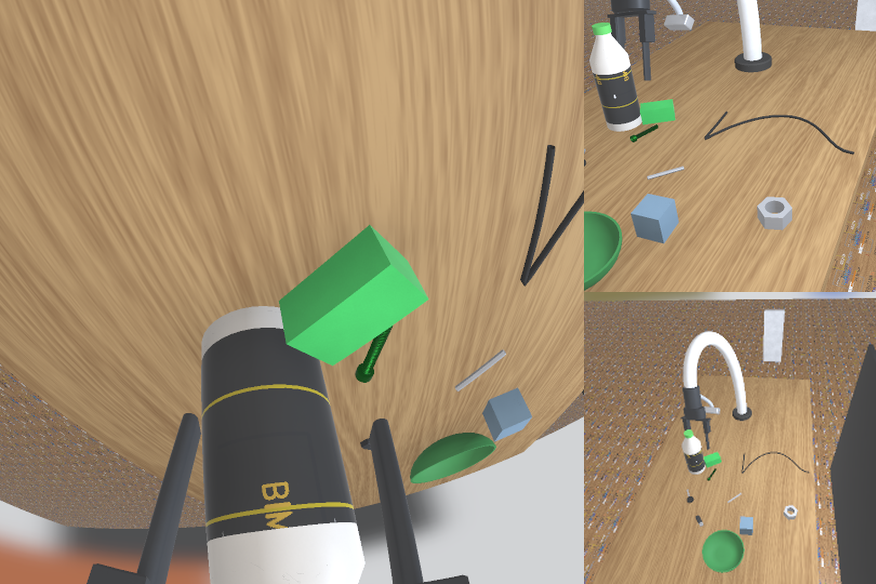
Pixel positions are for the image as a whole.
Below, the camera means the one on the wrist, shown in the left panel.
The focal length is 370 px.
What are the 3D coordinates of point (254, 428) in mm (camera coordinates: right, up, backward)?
(-15, -56, -144)

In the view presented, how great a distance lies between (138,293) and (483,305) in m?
0.21

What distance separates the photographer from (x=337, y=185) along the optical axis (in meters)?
0.15

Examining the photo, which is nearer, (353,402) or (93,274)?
(93,274)

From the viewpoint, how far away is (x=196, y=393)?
0.25 metres

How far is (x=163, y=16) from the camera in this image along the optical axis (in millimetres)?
91

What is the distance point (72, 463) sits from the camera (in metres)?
2.13

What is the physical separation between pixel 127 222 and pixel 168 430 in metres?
0.20

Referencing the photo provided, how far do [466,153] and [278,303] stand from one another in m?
0.12

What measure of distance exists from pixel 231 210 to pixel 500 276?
17.0 cm

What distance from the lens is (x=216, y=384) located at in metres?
0.17

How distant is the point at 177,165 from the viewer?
13.1cm

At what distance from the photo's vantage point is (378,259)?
0.501 feet

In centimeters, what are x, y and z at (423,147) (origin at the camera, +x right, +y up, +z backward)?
(5.6, 6.1, -14.1)

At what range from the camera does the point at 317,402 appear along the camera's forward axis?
163 millimetres

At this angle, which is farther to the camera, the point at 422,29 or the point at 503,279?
the point at 503,279
